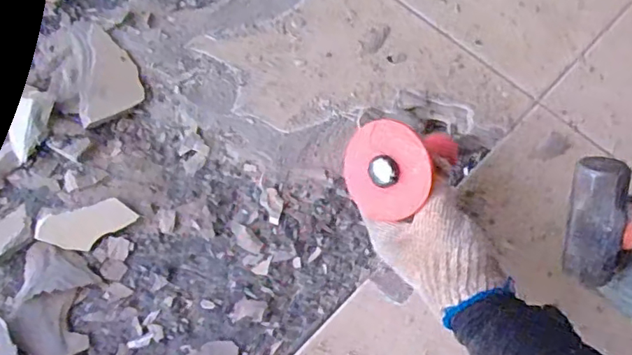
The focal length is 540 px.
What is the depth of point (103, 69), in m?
0.566
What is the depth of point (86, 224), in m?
0.500
